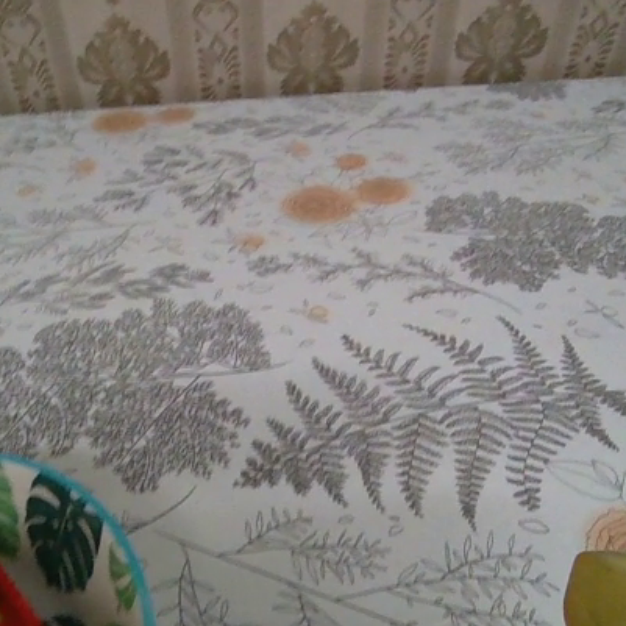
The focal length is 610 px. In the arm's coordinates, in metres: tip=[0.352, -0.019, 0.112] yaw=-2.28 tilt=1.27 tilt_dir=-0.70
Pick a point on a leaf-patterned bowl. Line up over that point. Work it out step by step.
Leaf-patterned bowl: pixel (96, 539)
Spot straight below the gripper: below the image
Gap right in the image: about -0.043 m
Gap up in the image: about 0.037 m
Image right, in the arm's axes = (cos(yaw), sin(yaw)) = (cos(-2.28), sin(-2.28)) = (-0.651, -0.759)
Image up, in the arm's axes = (-sin(yaw), cos(yaw)) = (0.759, -0.651)
Move = gap right * image right + gap up * image up = -0.043 * (-0.651, -0.759) + 0.037 * (0.759, -0.651) = (0.056, 0.009) m
Goal = tip + move = (0.352, -0.019) + (0.056, 0.009) = (0.408, -0.010) m
Length of the move = sqrt(0.056^2 + 0.009^2) = 0.057 m
Lined up to begin with (within 0.02 m)? 0.057 >= 0.02, so no
